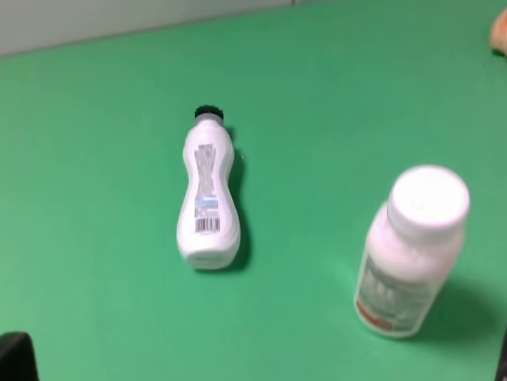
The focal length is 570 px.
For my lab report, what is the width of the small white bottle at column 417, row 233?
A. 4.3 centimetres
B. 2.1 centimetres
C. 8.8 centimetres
A
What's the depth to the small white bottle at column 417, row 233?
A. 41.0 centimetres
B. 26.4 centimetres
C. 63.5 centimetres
B
